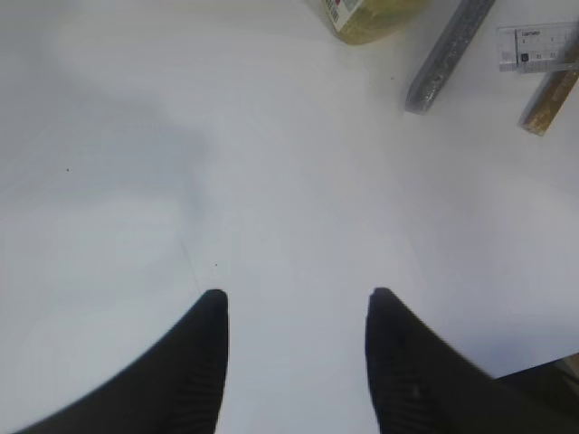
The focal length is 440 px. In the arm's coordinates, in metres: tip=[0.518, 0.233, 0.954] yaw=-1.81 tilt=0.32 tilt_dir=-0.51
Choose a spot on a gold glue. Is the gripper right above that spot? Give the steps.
Gold glue: pixel (553, 99)
Where the gripper would land: (270, 231)
Offset right in the picture: about 0.194 m
Offset up in the picture: about 0.093 m
Picture right, in the arm's axes = (cos(yaw), sin(yaw)) = (cos(-1.81), sin(-1.81)) = (-0.237, -0.972)
Picture up, in the arm's axes = (-sin(yaw), cos(yaw)) = (0.972, -0.237)
Move = offset right * picture right + offset up * picture up = 0.194 * (-0.237, -0.972) + 0.093 * (0.972, -0.237) = (0.044, -0.211) m
Target = tip + move = (0.518, 0.233) + (0.044, -0.211) = (0.562, 0.022) m
Distance to move = sqrt(0.044^2 + (-0.211)^2) = 0.216 m
Lined up (within 0.02 m)? 0.216 >= 0.02, so no
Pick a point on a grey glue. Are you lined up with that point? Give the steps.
Grey glue: pixel (452, 54)
Where the gripper would land: (270, 231)
Offset right in the picture: about 0.121 m
Offset up in the picture: about 0.120 m
Picture right, in the arm's axes = (cos(yaw), sin(yaw)) = (cos(-1.81), sin(-1.81)) = (-0.237, -0.972)
Picture up, in the arm's axes = (-sin(yaw), cos(yaw)) = (0.972, -0.237)
Move = offset right * picture right + offset up * picture up = 0.121 * (-0.237, -0.972) + 0.120 * (0.972, -0.237) = (0.088, -0.146) m
Target = tip + move = (0.518, 0.233) + (0.088, -0.146) = (0.606, 0.087) m
Distance to move = sqrt(0.088^2 + (-0.146)^2) = 0.170 m
Lined up (within 0.02 m)? 0.170 >= 0.02, so no
